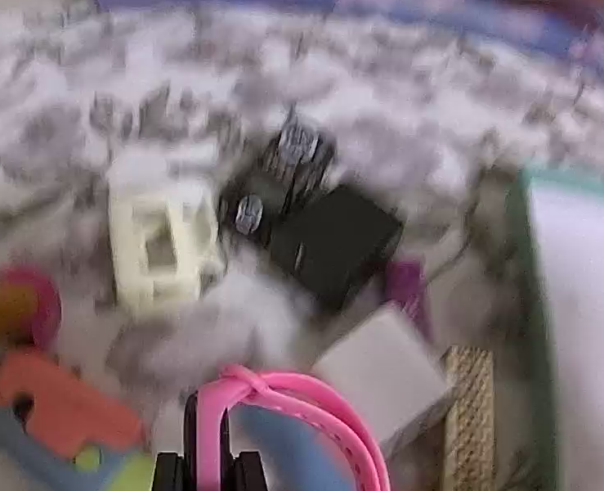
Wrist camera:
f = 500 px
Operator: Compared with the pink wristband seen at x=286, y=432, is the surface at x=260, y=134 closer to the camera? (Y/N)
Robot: N
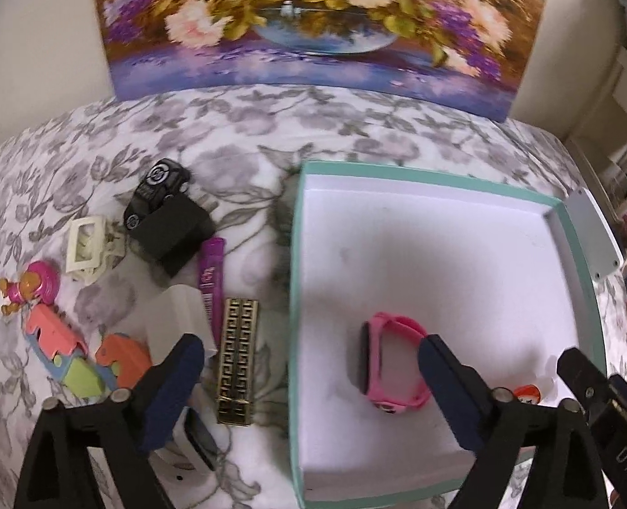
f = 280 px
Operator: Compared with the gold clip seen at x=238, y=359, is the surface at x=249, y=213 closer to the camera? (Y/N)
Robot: N
